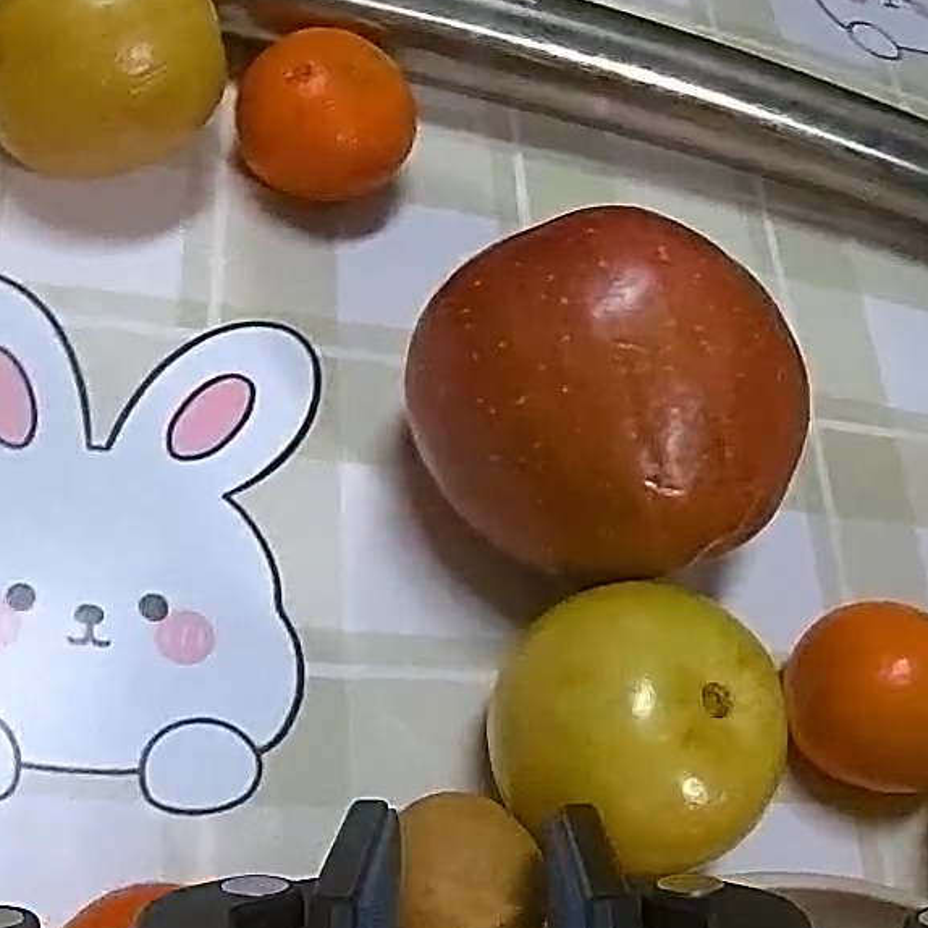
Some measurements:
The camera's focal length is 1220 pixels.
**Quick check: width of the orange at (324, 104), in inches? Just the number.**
1.4

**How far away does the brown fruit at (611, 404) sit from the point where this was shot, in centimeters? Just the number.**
17.9

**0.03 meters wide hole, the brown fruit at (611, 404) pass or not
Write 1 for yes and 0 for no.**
0

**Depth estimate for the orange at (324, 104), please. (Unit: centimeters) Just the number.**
21.7

